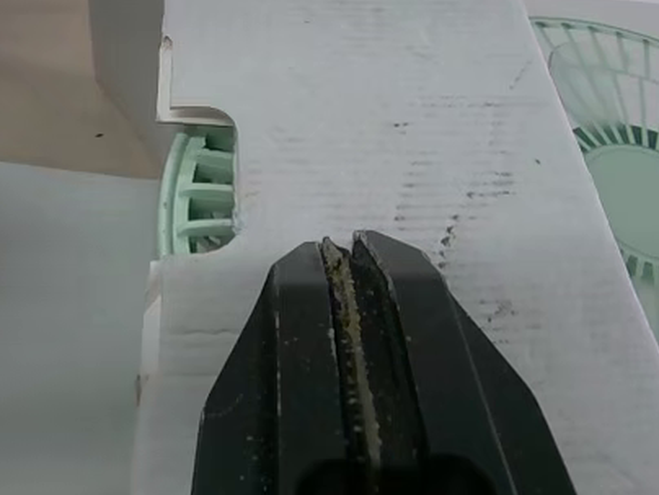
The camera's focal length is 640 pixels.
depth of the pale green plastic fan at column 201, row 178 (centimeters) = 12
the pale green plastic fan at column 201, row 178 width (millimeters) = 13
